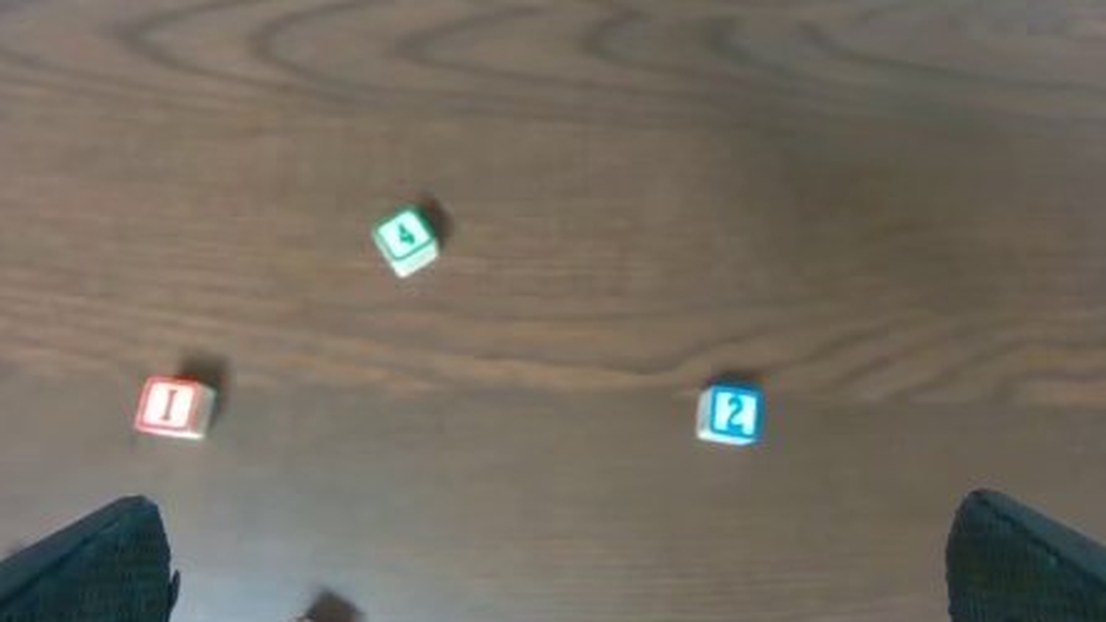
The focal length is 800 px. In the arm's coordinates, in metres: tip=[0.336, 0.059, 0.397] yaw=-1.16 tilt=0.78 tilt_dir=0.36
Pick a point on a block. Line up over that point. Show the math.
Block: pixel (176, 398)
Spot straight below the gripper: (512, 557)
Offset right in the image ≈ -0.197 m
Offset up in the image ≈ 0.084 m
Image right, in the arm's axes = (cos(yaw), sin(yaw)) = (cos(-1.16), sin(-1.16)) = (0.399, -0.917)
Image up, in the arm's axes = (-sin(yaw), cos(yaw)) = (0.917, 0.399)
Move = offset right × image right + offset up × image up = -0.197 × (0.399, -0.917) + 0.084 × (0.917, 0.399) = (-0.002, 0.214) m
Goal = tip + move = (0.336, 0.059) + (-0.002, 0.214) = (0.334, 0.273) m
Length of the move = √((-0.002)² + 0.214²) = 0.214 m
Lined up to begin with (within 0.02 m)? 0.214 ≥ 0.02, so no
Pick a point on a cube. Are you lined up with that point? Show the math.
Cube: pixel (731, 403)
Spot straight below the gripper: (512, 557)
Offset right in the image ≈ 0.130 m
Offset up in the image ≈ 0.088 m
Image right, in the arm's axes = (cos(yaw), sin(yaw)) = (cos(-1.16), sin(-1.16)) = (0.399, -0.917)
Image up, in the arm's axes = (-sin(yaw), cos(yaw)) = (0.917, 0.399)
Move = offset right × image right + offset up × image up = 0.130 × (0.399, -0.917) + 0.088 × (0.917, 0.399) = (0.133, -0.084) m
Goal = tip + move = (0.336, 0.059) + (0.133, -0.084) = (0.469, -0.025) m
Length of the move = √(0.133² + (-0.084)²) = 0.157 m
Lined up (within 0.02 m)? 0.157 ≥ 0.02, so no
